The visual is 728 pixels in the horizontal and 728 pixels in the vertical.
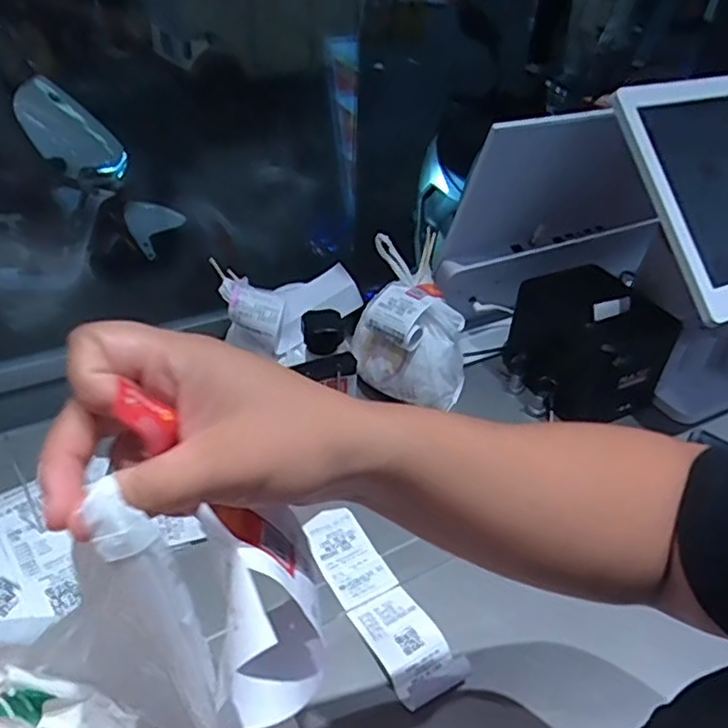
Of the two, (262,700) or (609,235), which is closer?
(262,700)

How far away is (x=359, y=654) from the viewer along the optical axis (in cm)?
50.4

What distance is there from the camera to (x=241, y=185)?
941mm

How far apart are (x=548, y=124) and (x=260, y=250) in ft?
1.38

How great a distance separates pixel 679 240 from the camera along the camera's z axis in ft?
1.91

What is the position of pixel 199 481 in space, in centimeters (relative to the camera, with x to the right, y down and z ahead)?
(-5.6, 4.0, 21.7)

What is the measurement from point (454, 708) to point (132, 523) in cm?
37.0

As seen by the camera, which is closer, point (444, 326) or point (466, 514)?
point (466, 514)

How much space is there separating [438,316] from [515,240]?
0.18m

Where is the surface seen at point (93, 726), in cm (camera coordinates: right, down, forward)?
(-13.0, 17.4, 30.0)

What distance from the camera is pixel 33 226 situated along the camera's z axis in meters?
2.35

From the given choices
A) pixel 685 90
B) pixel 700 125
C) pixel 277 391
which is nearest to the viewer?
pixel 277 391

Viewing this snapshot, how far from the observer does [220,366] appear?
0.23 metres

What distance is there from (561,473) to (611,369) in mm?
424

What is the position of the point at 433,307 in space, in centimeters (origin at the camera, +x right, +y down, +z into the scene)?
(7.8, -6.3, 69.8)

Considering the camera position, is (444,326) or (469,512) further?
(444,326)

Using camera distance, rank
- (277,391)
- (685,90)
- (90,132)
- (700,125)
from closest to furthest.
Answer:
(277,391)
(685,90)
(700,125)
(90,132)

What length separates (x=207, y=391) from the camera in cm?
22.5

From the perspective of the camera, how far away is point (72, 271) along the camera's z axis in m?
2.47

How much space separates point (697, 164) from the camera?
76.0cm

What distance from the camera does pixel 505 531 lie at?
0.28 m

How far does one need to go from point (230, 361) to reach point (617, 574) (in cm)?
21.3

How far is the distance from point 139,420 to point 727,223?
3.140 feet
